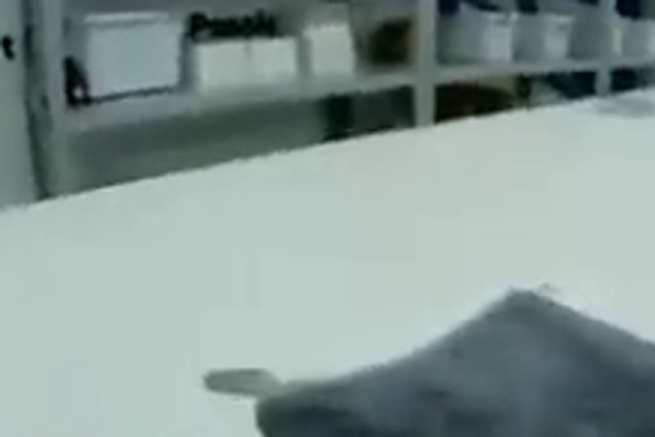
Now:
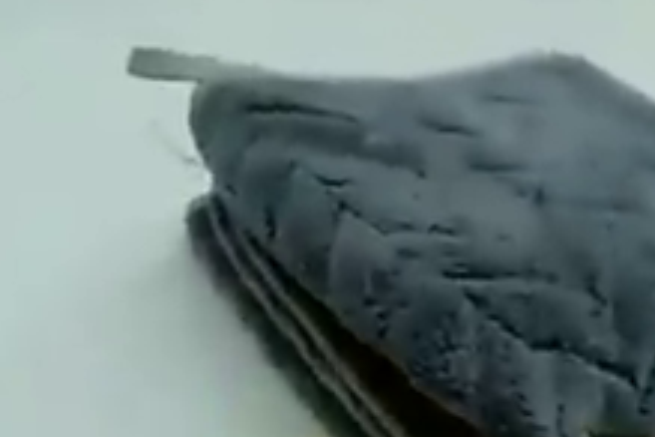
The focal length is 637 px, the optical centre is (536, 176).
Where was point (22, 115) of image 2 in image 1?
[139, 429]
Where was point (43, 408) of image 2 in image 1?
out of view
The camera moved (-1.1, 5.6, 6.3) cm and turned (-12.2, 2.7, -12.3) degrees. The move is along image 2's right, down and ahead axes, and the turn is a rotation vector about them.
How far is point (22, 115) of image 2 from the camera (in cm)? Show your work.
In image 1: (139, 429)
Lens distortion: too large to triangulate
Estimated depth: about 22.3 cm
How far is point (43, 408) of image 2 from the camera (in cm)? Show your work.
In image 1: out of view, so can't triangulate
Estimated depth: about 11.7 cm
